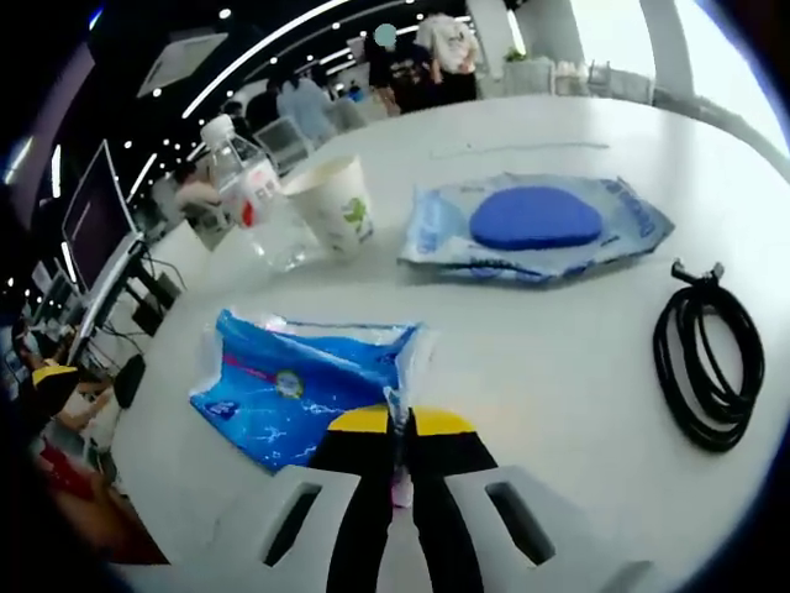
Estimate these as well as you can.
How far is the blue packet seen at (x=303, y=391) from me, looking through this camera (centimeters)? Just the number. 13.9
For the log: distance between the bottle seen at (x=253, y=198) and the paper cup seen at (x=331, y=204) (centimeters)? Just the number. 8.2
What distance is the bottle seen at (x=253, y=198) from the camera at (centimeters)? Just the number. 19.9
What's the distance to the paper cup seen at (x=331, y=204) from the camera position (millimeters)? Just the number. 188
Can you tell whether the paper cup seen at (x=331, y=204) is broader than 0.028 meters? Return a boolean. True
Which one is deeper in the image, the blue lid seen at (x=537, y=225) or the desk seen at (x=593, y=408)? blue lid
